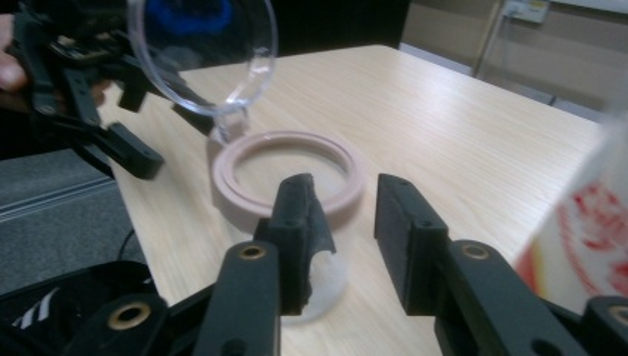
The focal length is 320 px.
Prompt: Of point column 31, row 166 and the point @ column 593, row 229, which lies nearer to the camera?
Response: point @ column 593, row 229

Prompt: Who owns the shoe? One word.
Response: Unknown

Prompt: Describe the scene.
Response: A dark two-fingered gripper reaches over a light wooden table toward a pale pink, ring-shaped object with a clear round lid standing open. Another black gripper is at the left with part of a hand near it, and a blurry white item with red markings is at the right edge. A grey floor and a shoe with white stripes can be seen at the lower left.

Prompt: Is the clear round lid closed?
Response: No, the clear round lid is open.

